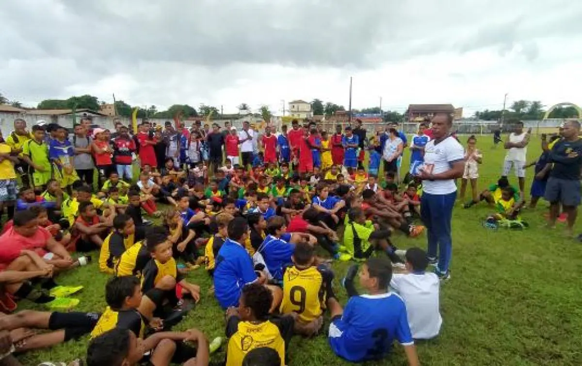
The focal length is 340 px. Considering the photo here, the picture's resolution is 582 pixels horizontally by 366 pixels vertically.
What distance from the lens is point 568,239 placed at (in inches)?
256

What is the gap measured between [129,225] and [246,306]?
3354mm

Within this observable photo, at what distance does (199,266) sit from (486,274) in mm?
4595

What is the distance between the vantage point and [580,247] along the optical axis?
20.0 ft

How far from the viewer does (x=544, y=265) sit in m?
5.45

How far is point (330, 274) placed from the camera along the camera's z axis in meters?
4.01

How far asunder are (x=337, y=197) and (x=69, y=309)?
5.24 meters

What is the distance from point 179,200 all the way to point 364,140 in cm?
717

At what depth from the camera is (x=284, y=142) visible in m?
12.8

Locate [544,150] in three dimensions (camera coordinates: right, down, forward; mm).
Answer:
(6366, -810, 8461)

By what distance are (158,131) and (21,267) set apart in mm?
9281

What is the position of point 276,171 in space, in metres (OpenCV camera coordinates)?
(-0.49, -0.39, 11.11)

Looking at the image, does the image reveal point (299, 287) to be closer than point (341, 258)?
Yes

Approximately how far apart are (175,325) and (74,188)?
601 cm

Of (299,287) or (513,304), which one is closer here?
(299,287)

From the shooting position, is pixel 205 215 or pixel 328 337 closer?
pixel 328 337

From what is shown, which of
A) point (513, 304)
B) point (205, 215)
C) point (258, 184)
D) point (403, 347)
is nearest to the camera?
point (403, 347)

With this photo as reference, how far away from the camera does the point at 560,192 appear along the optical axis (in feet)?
21.8

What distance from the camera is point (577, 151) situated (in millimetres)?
6316

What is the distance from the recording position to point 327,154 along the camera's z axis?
38.8ft

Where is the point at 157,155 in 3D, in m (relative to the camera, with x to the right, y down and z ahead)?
(-4.89, -1.00, 12.32)

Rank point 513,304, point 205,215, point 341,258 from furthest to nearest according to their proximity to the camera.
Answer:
point 205,215 → point 341,258 → point 513,304

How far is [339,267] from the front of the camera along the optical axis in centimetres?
560
